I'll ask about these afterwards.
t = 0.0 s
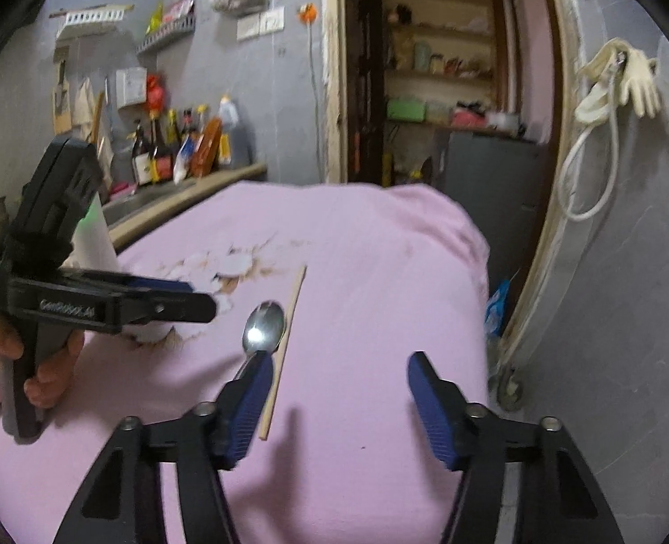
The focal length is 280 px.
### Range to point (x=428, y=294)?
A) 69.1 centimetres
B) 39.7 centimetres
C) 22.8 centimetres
C

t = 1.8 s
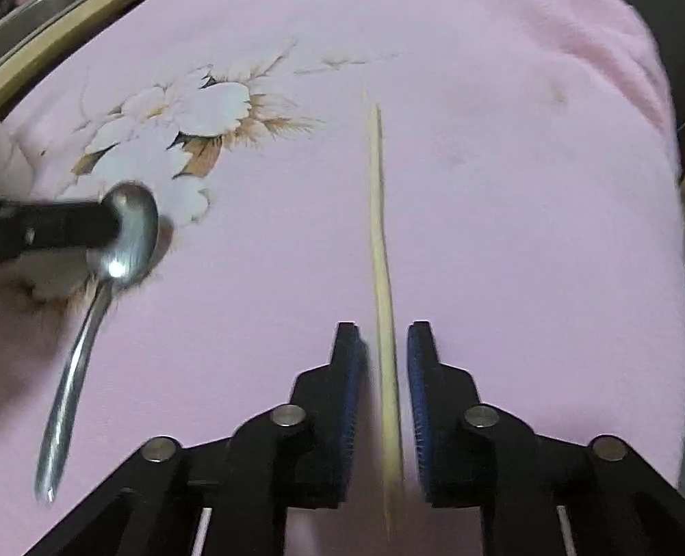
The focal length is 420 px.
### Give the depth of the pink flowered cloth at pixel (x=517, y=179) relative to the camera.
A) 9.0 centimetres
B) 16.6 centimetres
B

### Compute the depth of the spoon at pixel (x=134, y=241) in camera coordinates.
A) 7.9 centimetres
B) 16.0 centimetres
B

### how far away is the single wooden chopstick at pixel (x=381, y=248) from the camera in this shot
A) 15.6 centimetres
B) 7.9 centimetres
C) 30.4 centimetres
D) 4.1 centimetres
A

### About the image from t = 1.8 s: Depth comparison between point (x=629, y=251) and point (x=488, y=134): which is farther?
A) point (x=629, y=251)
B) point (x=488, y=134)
B

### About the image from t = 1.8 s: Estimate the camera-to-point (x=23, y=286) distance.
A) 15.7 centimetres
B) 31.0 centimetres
A

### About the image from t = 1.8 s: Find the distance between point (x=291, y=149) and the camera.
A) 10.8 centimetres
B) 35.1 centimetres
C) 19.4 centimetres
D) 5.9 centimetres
C

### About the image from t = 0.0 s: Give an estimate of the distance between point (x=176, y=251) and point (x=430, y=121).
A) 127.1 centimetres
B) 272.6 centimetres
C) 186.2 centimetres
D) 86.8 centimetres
C

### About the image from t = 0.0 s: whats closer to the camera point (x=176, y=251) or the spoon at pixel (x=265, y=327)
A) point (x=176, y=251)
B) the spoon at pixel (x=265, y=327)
B

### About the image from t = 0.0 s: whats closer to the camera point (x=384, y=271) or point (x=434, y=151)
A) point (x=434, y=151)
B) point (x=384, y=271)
B

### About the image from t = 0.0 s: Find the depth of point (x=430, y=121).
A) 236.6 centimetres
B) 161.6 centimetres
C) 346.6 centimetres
B

